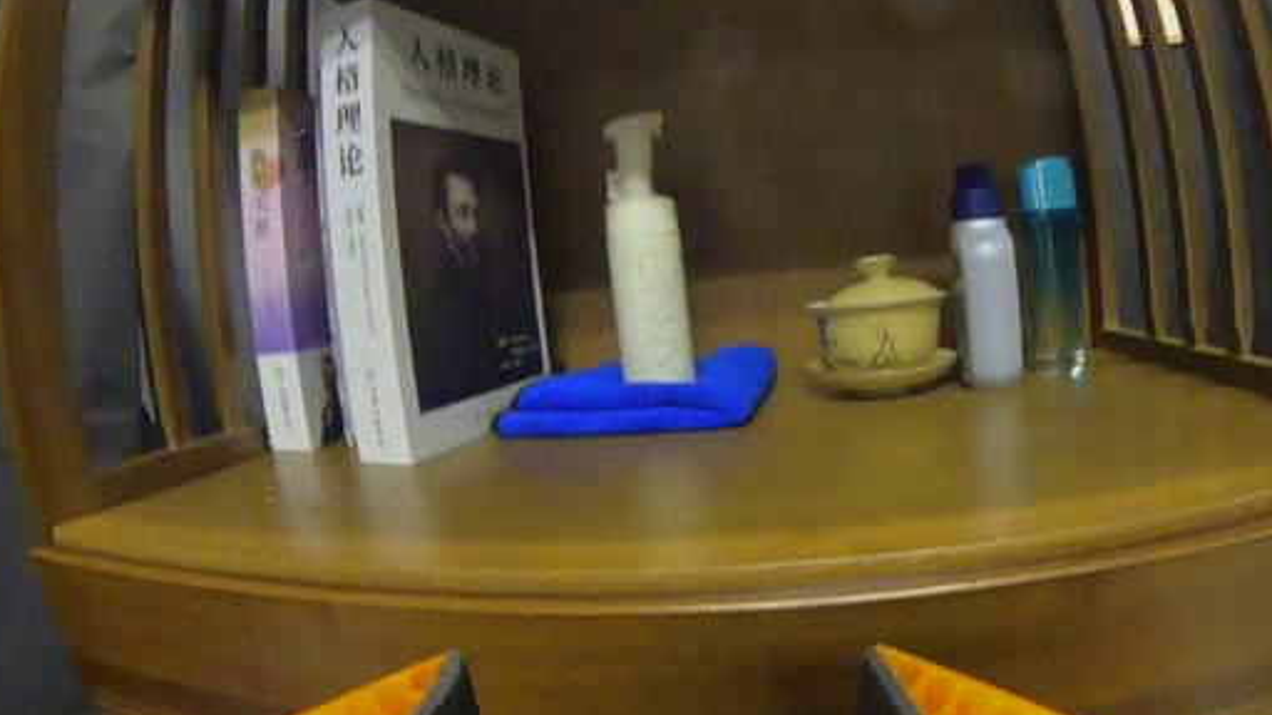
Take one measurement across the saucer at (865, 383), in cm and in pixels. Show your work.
True size ≈ 8.2 cm
Edge pixels: (809, 382), (953, 369)
Apparent size = √((953 − 809)² + (382 − 369)²) = 145 px
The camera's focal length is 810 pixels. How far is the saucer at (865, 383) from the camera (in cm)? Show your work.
Depth = focal length × true size ÷ apparent size = 810 × 8.2 ÷ 145 = 45.8 cm
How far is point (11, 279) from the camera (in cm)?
25.8
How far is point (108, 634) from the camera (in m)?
0.251
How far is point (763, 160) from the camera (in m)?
0.566
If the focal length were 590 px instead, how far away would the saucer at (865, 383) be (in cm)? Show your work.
Depth = focal length × true size ÷ apparent size = 590 × 8.2 ÷ 145 = 33.4 cm
